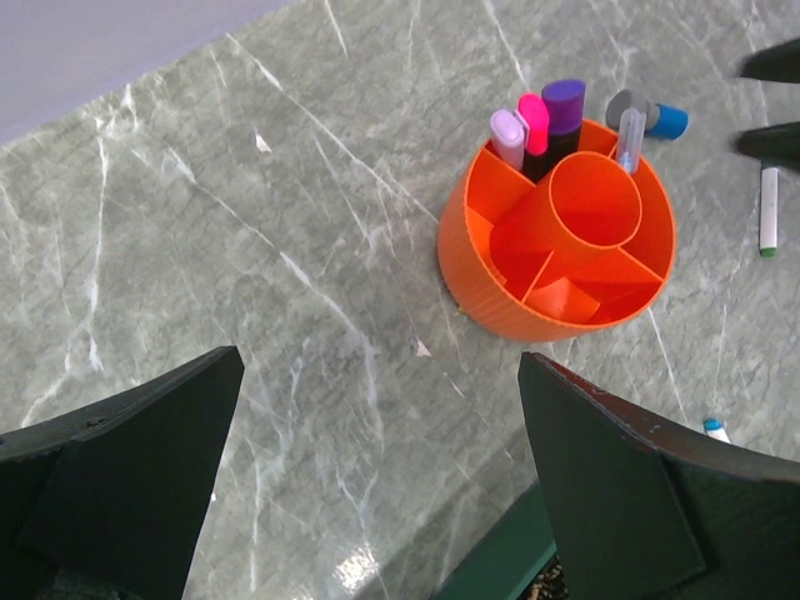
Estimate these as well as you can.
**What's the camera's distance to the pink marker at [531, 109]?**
0.289 meters

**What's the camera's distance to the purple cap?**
0.294 meters

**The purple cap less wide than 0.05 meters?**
yes

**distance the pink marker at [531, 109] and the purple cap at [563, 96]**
0.024 meters

